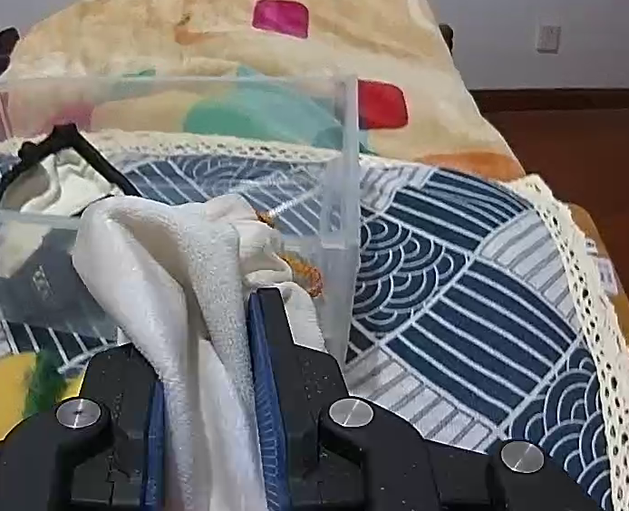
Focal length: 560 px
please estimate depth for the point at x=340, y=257 7.9 inches
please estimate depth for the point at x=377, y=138 22.5 inches
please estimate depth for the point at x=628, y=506 7.4 inches
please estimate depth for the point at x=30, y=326 10.0 inches
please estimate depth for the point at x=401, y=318 10.6 inches
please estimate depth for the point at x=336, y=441 3.2 inches
